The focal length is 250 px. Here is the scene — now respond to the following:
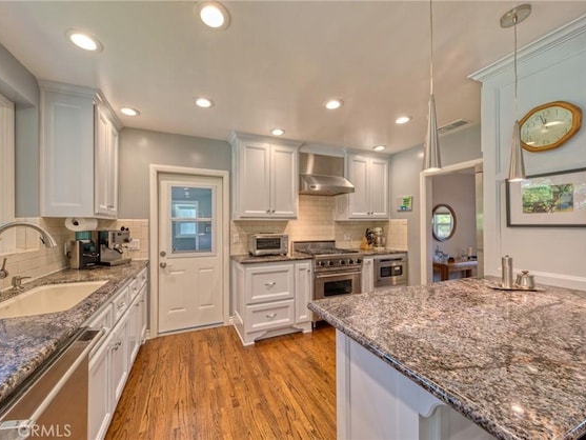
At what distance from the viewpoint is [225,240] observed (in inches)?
122

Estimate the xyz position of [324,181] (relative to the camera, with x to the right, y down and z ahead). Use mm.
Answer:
(409, -515, 3340)

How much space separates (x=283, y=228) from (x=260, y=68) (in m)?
2.12

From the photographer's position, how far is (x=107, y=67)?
5.35 feet

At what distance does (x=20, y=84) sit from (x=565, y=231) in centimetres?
357

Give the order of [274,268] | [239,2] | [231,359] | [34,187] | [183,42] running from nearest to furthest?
[239,2]
[183,42]
[34,187]
[231,359]
[274,268]

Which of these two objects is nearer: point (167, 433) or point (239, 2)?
point (239, 2)

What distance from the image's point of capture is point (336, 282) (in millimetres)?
3190

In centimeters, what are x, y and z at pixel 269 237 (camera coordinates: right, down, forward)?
(-31, 22, 310)

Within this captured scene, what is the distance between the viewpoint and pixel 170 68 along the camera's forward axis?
66.1 inches

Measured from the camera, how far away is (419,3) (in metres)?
1.27

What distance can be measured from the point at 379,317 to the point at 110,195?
101 inches

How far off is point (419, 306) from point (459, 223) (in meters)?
4.96

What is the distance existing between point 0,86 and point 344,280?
350 cm

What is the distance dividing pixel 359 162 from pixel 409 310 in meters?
2.97

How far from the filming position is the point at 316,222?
3.73 metres

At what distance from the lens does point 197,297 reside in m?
2.99

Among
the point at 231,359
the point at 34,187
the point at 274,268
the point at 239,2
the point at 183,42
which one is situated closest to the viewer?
the point at 239,2

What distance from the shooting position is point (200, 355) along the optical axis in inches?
94.9

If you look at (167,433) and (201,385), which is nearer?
(167,433)

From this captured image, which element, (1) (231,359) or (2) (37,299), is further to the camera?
(1) (231,359)

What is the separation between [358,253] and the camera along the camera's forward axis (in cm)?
339

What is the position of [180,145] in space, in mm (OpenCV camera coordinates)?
(-1376, -899, 2893)
